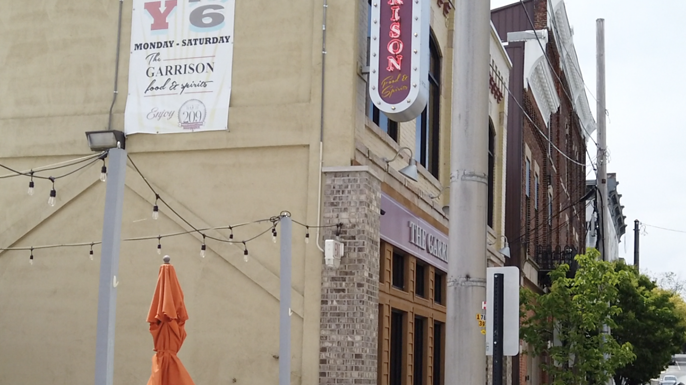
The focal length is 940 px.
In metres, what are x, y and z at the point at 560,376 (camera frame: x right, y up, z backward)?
(2.89, -2.44, -12.37)

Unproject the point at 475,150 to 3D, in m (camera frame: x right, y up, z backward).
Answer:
(0.84, 0.26, -5.95)

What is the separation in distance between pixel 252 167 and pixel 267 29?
192 centimetres

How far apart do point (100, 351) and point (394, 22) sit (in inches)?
272

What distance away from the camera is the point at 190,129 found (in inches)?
515

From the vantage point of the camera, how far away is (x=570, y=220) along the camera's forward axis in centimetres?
3764

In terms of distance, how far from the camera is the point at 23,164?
13.7 m

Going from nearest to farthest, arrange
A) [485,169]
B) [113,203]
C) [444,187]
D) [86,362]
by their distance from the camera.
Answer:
[485,169], [113,203], [86,362], [444,187]

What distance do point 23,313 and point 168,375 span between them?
3.99 metres

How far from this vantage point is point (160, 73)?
525 inches

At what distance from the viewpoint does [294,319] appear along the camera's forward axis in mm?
12151

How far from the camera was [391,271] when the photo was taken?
14.3 m

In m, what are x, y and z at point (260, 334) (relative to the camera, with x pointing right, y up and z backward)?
(-1.09, -1.88, -12.35)

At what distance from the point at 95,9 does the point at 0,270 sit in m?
4.04

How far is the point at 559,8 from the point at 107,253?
2882 cm

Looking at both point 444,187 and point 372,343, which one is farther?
point 444,187

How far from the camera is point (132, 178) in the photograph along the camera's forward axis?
43.5 ft

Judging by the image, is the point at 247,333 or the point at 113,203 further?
the point at 247,333

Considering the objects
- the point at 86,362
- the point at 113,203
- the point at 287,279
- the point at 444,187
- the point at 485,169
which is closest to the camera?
the point at 485,169

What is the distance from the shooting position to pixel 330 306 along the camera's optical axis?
12.0 m

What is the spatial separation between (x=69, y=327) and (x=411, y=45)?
20.1 feet

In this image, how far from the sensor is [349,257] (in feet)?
39.5

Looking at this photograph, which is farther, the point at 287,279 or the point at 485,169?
the point at 287,279
